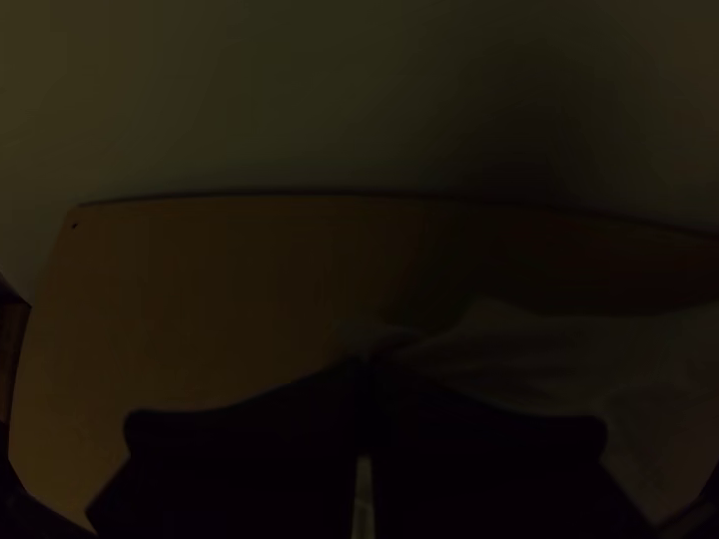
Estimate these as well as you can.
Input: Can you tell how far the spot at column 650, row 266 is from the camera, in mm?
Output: about 322 mm
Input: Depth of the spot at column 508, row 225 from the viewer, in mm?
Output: about 330 mm
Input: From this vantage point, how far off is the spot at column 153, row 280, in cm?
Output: about 27.6 cm
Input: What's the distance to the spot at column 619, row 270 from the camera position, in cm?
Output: about 31.3 cm
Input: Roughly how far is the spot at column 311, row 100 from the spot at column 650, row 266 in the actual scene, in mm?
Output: about 434 mm
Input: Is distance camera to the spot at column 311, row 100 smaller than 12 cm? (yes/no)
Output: no
